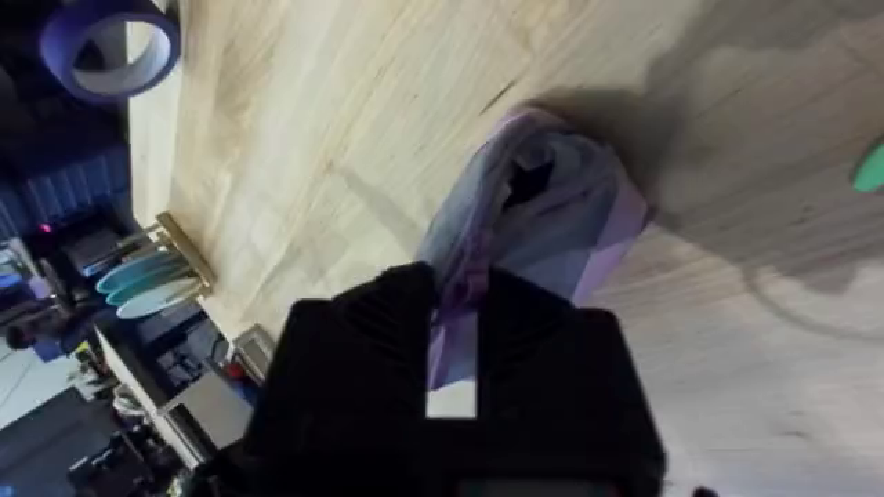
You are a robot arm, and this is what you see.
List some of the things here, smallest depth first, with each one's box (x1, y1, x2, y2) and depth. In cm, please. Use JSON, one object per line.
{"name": "blue tape roll", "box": [40, 0, 180, 102], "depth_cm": 36.8}
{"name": "teal plate", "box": [95, 251, 181, 294], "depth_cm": 68.0}
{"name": "teal plate", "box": [106, 261, 186, 306], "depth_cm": 70.3}
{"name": "white plate", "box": [116, 277, 199, 319], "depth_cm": 71.5}

